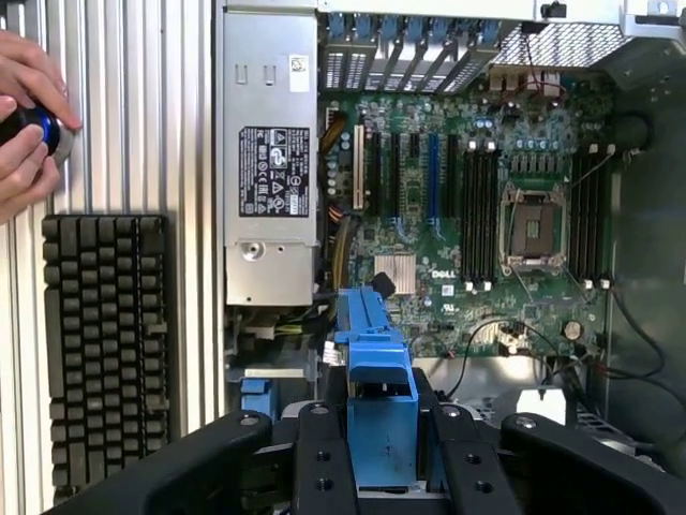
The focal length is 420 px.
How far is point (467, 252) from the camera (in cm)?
46.6
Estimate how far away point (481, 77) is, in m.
0.445
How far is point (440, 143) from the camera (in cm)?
45.8
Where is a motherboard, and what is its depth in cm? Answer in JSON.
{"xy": [477, 190], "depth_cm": 46.2}
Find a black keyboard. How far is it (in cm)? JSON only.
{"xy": [105, 270], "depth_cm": 43.0}
